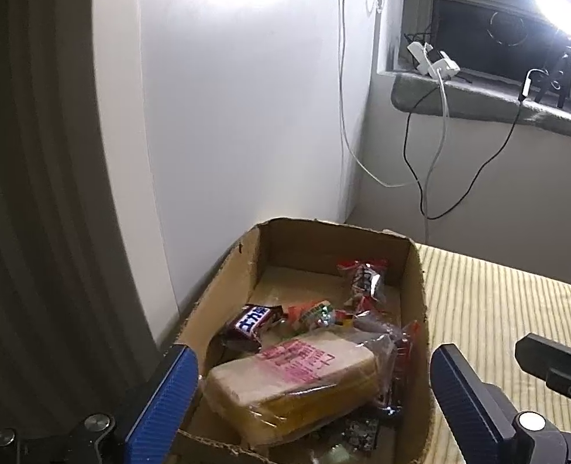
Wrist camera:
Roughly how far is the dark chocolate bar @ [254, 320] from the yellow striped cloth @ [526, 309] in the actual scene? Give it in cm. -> About 30.9 centimetres, straight-line.
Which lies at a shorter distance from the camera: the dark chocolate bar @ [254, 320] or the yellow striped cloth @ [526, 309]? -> The dark chocolate bar, by the look of it.
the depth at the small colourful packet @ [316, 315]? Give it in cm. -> Roughly 31.4 centimetres from the viewpoint.
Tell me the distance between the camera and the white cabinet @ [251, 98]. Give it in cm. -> Looks like 31.8 centimetres.
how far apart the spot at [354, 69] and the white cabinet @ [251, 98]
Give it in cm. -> They're about 34.3 centimetres apart.
